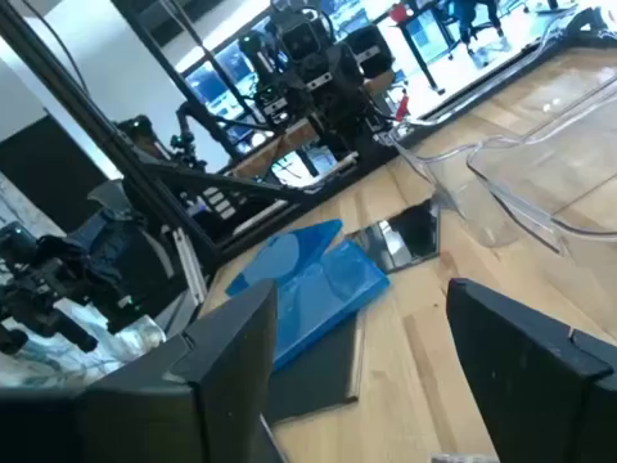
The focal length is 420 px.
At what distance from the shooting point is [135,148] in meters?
0.74

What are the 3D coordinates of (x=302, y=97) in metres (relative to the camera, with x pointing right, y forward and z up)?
(-0.007, 0.590, 0.189)

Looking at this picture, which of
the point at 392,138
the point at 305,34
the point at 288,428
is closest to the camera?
the point at 288,428

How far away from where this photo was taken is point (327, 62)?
575mm

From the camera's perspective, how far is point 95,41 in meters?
3.04

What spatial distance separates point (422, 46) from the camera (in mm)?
3391

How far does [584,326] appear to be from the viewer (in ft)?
0.83

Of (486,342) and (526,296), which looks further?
(526,296)

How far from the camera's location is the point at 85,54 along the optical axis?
3060mm

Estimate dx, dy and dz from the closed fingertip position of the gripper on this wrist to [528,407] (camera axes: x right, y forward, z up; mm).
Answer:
(21, -39, -12)

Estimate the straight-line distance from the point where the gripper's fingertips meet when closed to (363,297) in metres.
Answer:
0.32

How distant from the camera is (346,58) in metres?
0.58

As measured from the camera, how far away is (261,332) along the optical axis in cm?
8.9

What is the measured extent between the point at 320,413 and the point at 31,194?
333.2 centimetres

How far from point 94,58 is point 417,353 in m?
3.45

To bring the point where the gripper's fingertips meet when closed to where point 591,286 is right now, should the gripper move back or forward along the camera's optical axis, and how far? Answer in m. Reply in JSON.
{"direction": "forward", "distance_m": 0.165}

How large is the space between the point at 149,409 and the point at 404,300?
1.178 ft

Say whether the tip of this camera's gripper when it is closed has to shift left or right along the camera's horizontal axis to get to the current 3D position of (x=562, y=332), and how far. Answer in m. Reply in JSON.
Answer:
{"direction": "right", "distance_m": 0.028}

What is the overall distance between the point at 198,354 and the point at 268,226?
2.381ft

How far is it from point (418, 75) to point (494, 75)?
3.06 meters

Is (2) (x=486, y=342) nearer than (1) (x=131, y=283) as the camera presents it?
Yes

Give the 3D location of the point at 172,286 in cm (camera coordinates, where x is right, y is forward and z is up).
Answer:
(-27.8, 87.8, -11.3)

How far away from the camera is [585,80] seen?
0.51 metres

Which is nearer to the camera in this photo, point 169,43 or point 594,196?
point 594,196

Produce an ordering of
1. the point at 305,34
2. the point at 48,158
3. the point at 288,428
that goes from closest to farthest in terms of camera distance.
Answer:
the point at 288,428, the point at 305,34, the point at 48,158

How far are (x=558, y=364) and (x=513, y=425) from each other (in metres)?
0.02

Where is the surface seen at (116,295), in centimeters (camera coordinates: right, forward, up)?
(-38.9, 87.0, -13.0)
